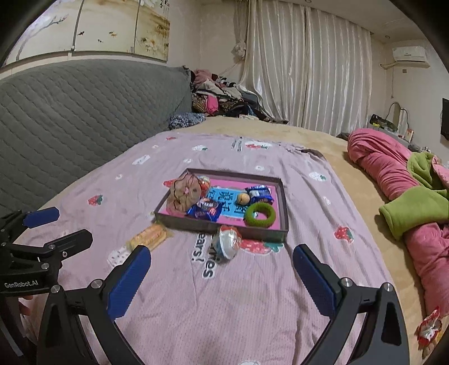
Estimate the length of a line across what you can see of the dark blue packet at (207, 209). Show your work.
True span ≈ 6.9 cm
Endpoints: (192, 205), (220, 213)
Apparent span = √((220 - 192)² + (213 - 205)²) = 29 px
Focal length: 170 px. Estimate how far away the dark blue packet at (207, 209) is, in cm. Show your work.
Depth = focal length × true span / apparent span = 170 × 6.9 / 29 = 40.4 cm
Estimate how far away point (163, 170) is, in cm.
59.7
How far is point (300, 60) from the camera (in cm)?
179.5
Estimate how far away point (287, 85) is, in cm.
207.9
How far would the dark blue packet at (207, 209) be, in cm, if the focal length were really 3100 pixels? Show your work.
Depth = focal length × true span / apparent span = 3100 × 6.9 / 29 = 737.6 cm
